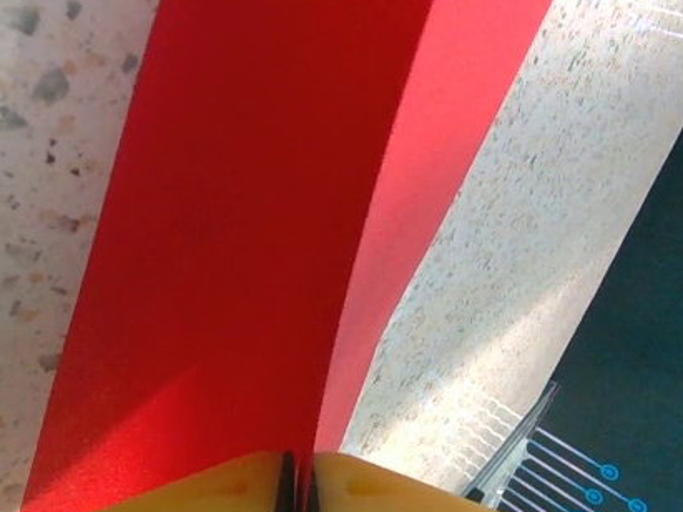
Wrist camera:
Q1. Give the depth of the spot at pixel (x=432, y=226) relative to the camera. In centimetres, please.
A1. 16.3cm, roughly.

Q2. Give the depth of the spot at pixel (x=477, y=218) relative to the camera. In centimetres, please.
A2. 19.6cm, roughly.

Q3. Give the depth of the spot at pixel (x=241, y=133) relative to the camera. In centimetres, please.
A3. 6.9cm, roughly.

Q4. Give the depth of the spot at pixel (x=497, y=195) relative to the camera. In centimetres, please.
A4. 20.0cm, roughly.

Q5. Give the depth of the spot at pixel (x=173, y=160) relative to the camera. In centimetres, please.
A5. 7.0cm, roughly.

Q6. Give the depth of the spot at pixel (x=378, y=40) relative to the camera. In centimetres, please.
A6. 6.5cm, roughly.

